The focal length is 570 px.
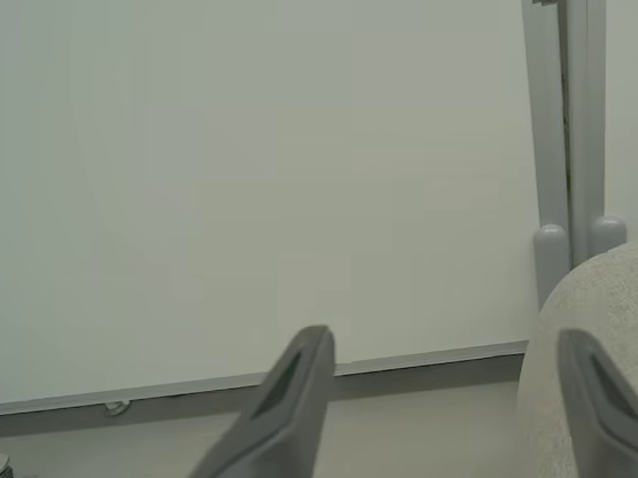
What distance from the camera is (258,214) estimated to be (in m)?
0.68

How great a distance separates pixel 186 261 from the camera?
72.4 centimetres

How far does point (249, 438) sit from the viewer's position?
0.274 ft

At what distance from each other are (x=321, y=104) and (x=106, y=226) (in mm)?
303

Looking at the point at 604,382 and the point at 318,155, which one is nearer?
the point at 604,382

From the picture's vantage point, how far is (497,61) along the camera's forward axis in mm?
557

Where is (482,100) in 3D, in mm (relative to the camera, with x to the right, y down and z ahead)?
(168, -143, 575)

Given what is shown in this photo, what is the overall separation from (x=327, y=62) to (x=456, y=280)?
0.28 metres

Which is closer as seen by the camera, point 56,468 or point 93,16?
point 93,16

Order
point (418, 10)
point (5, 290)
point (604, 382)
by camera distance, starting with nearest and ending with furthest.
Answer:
point (604, 382) → point (418, 10) → point (5, 290)

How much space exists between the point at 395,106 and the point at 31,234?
0.47 m

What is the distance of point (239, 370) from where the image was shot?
781 mm

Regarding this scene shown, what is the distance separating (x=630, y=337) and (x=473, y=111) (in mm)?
374

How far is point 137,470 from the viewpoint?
78.7 cm

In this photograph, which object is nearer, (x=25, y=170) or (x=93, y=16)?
(x=93, y=16)

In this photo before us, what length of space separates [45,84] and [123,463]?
494mm

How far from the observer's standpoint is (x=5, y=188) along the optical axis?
72.6cm

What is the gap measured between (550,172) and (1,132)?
23.84 inches

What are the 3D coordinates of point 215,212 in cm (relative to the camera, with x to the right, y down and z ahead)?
(-11.7, -2.8, 68.8)

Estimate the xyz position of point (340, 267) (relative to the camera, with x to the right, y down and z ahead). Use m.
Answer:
(0.026, 0.036, 0.686)

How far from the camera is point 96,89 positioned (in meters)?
0.65

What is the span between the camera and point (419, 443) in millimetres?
676

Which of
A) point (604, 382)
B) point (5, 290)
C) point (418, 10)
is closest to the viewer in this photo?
point (604, 382)
